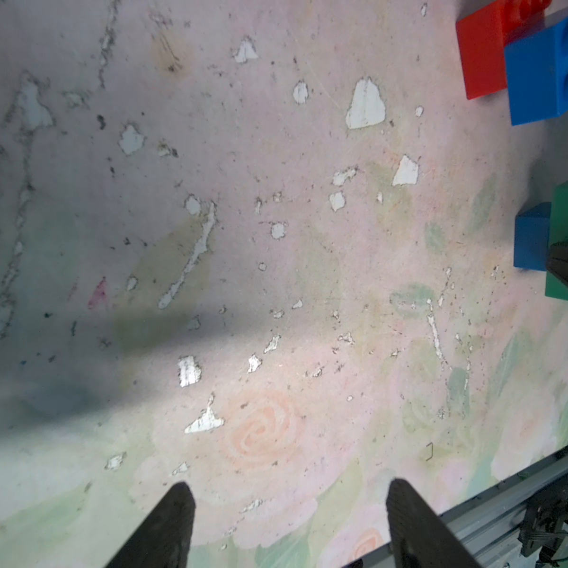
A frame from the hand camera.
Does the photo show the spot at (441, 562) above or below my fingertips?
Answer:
below
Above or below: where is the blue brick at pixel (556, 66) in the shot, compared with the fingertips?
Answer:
above
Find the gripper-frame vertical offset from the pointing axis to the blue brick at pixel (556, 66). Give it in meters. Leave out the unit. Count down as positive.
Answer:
-0.110
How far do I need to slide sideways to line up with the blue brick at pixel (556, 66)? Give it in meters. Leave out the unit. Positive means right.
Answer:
0.105
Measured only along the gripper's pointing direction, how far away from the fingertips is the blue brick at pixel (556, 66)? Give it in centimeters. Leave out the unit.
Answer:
8.9
